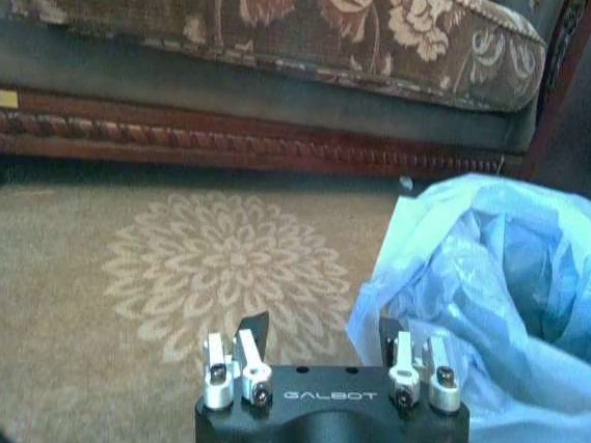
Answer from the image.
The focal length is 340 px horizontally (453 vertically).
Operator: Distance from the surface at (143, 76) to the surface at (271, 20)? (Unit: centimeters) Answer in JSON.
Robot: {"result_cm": 24.0}
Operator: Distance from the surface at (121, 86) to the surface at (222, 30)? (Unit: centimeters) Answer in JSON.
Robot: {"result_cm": 20.2}
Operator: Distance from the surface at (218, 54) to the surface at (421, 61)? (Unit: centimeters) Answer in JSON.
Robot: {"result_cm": 44.5}
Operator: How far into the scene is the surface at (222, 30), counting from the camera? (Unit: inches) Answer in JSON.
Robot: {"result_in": 21.9}
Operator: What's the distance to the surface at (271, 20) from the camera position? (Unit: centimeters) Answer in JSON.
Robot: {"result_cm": 58.3}
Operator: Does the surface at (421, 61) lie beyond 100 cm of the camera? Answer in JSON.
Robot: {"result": false}
